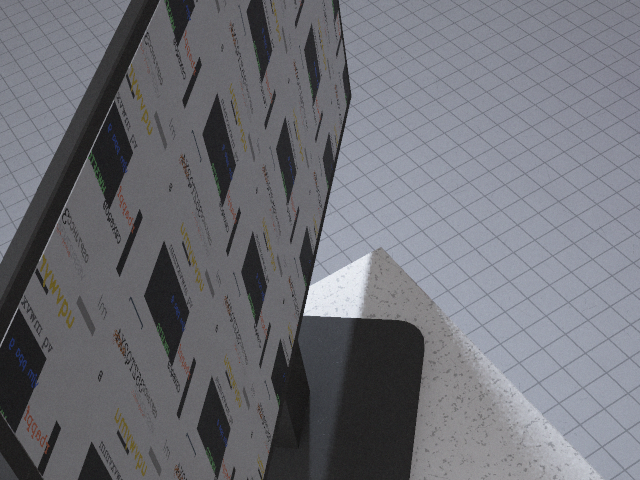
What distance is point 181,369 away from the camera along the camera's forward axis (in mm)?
497

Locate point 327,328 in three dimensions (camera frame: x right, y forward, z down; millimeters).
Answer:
(7, 889, 78)

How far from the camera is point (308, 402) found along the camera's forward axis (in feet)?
2.751

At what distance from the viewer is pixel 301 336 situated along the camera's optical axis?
887 millimetres

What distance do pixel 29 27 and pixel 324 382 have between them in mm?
2001

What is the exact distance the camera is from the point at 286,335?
0.712 m

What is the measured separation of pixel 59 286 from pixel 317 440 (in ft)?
1.573

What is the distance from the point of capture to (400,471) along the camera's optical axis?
783 millimetres

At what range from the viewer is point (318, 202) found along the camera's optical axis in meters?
0.805

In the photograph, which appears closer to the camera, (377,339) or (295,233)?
(295,233)

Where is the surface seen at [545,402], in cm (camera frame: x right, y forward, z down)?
(36.5, 162.6, 26.3)

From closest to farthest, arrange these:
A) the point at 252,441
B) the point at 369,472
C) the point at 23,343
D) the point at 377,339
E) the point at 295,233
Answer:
the point at 23,343 → the point at 252,441 → the point at 295,233 → the point at 369,472 → the point at 377,339

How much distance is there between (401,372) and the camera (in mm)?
847

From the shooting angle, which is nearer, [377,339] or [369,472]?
[369,472]

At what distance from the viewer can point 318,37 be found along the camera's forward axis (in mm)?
785

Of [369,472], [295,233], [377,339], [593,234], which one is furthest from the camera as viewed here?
[593,234]

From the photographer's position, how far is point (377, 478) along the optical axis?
78.2cm

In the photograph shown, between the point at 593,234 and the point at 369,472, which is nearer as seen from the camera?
the point at 369,472

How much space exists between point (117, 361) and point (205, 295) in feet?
0.381

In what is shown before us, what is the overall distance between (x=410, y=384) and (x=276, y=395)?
0.598 ft

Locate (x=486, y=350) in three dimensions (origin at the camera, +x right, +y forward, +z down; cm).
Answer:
(28.3, 171.1, 18.8)

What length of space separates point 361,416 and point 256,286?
23.6 centimetres

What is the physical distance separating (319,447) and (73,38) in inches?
76.44
